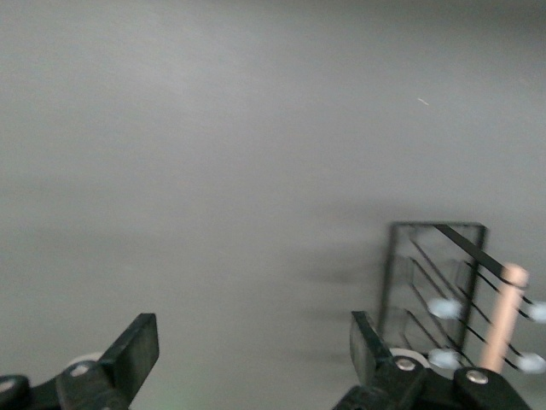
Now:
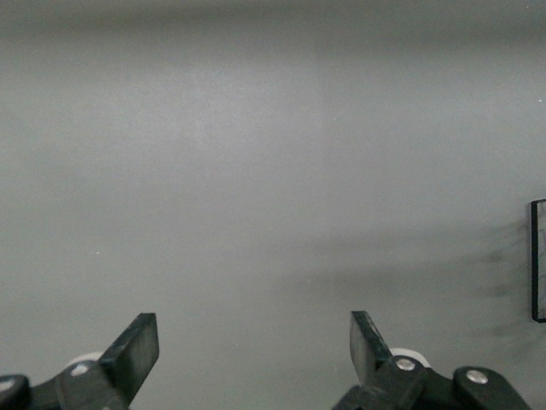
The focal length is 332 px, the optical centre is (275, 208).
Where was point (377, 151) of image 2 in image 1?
[215, 130]
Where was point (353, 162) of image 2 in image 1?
[185, 139]
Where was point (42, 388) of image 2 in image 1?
on the gripper
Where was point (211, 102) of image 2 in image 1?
[13, 33]
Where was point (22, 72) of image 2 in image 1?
out of view
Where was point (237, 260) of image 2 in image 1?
[48, 231]
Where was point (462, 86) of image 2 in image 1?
[327, 65]
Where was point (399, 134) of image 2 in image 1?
[243, 113]
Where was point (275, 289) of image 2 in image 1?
[90, 271]
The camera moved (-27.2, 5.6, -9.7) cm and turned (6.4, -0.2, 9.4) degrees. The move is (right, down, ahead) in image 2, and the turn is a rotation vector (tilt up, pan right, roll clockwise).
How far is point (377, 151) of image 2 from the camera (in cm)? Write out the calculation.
Match in image 1: (215, 130)
Lens distortion: small
Corrected for the turn = (215, 130) rotated by (-6.4, 0.2, -9.4) degrees = (209, 179)
Parallax in x = 209 − 377 = -168 px
Pixels from centre = 209 − 275 = -66 px
Depth = (focal length × move right − pixels from centre × move ahead) ÷ parallax = (332 × (-27.2) − (-66) × (-9.7)) ÷ (-168) = (-9030.4 − 640.2) ÷ (-168) = -9670.6 ÷ (-168) = 57.6 cm
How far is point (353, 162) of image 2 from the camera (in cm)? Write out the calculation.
Match in image 1: (185, 139)
Lens distortion: small
Corrected for the turn = (185, 139) rotated by (-6.4, 0.2, -9.4) degrees = (181, 192)
Parallax in x = 181 − 353 = -172 px
Pixels from centre = 181 − 275 = -94 px
Depth = (focal length × move right − pixels from centre × move ahead) ÷ parallax = (332 × (-27.2) − (-94) × (-9.7)) ÷ (-172) = (-9030.4 − 911.8) ÷ (-172) = -9942.2 ÷ (-172) = 57.8 cm
